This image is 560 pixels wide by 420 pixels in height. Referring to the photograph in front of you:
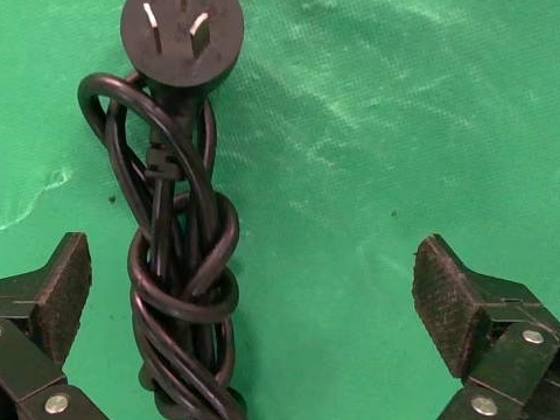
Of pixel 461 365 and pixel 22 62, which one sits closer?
pixel 461 365

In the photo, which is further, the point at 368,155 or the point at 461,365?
the point at 368,155

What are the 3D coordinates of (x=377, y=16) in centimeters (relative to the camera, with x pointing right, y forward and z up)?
(3.1, 17.4, 6.4)

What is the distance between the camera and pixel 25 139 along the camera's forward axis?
7.15 inches

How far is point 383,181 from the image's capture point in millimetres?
186

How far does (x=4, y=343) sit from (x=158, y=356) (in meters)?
0.071

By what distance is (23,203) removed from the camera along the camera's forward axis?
0.187m

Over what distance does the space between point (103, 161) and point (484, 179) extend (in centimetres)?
13.7

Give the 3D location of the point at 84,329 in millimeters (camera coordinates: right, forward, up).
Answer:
(-80, 198, -49)

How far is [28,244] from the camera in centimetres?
19.1

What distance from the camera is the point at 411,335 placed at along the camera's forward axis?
199 mm

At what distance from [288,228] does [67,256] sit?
83mm

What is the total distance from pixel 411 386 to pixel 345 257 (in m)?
0.059

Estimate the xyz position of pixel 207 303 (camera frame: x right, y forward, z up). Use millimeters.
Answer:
(-24, 164, -31)

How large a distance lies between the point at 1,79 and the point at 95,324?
0.101 metres

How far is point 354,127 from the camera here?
0.182m

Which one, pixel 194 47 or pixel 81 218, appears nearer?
pixel 194 47

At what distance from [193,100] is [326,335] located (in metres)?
0.104

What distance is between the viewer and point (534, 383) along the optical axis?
9.5 cm

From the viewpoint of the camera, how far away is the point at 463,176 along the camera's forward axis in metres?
0.186

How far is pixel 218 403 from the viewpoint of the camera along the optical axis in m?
0.159
